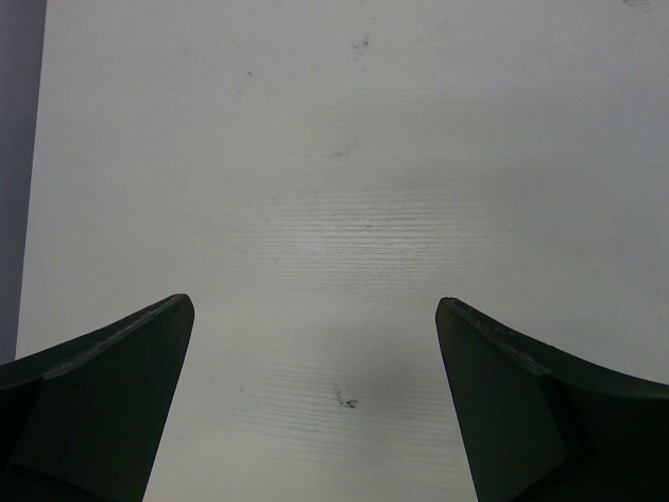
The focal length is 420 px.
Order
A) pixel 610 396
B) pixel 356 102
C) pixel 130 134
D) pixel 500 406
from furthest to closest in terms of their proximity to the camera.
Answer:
pixel 130 134, pixel 356 102, pixel 500 406, pixel 610 396

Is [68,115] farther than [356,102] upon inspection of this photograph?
Yes

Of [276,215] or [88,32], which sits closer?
[276,215]

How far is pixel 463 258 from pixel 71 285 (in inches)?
12.42

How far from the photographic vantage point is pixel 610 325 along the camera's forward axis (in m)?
0.28

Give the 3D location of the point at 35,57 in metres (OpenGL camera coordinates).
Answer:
(-0.287, 0.185, -0.393)

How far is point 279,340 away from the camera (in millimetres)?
312

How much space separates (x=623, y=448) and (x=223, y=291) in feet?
0.96

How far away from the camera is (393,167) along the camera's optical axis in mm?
312

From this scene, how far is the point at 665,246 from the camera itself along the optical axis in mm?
281

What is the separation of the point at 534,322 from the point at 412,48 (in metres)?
0.22

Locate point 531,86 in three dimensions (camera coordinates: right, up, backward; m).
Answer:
(0.144, 0.120, -0.304)

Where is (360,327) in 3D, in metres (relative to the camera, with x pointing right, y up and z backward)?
(0.019, -0.056, -0.304)

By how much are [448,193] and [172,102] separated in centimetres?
23.5

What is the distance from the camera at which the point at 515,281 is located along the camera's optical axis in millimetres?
293

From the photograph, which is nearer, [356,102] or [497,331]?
[497,331]

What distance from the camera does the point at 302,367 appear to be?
30.8 cm

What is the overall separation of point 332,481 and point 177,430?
0.12 metres

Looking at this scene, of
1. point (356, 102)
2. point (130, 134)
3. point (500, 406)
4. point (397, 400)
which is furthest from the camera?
point (130, 134)

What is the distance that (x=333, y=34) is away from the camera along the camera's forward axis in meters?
0.33

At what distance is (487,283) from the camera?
0.29 metres

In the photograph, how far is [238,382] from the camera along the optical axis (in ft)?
1.03
